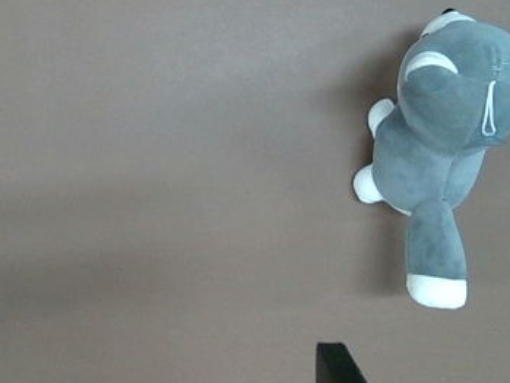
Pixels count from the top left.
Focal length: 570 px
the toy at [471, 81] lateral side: Right
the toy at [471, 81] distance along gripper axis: 30.8 cm
